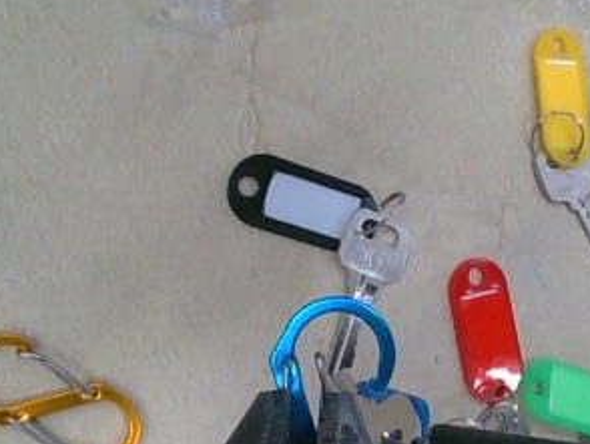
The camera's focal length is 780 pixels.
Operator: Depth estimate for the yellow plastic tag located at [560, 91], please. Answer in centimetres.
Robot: about 27.3 cm
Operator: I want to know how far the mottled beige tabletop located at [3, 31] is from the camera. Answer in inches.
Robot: about 8.2 in
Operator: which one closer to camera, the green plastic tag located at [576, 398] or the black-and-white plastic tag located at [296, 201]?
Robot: the black-and-white plastic tag
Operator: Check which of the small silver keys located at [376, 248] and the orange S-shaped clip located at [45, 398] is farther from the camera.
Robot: the small silver keys
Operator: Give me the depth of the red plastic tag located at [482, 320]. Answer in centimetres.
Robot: about 26.1 cm
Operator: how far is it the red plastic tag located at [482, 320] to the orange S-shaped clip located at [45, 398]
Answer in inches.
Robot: about 5.4 in
